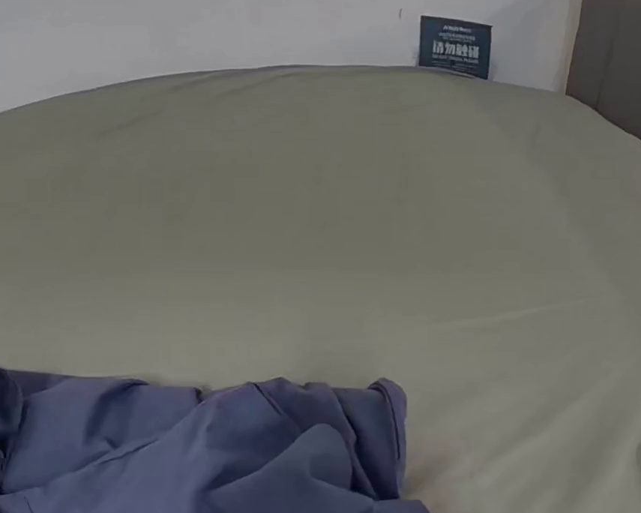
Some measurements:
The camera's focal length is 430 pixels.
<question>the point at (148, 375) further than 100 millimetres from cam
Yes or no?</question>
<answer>yes</answer>
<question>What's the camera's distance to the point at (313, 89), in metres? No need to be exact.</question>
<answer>0.74 metres</answer>
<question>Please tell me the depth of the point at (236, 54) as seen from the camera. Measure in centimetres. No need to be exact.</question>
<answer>92 centimetres</answer>
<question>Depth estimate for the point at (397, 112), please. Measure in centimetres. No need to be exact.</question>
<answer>65 centimetres</answer>
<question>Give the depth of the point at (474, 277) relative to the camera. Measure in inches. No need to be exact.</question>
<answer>14 inches</answer>
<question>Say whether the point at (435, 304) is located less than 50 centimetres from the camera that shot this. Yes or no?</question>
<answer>yes</answer>
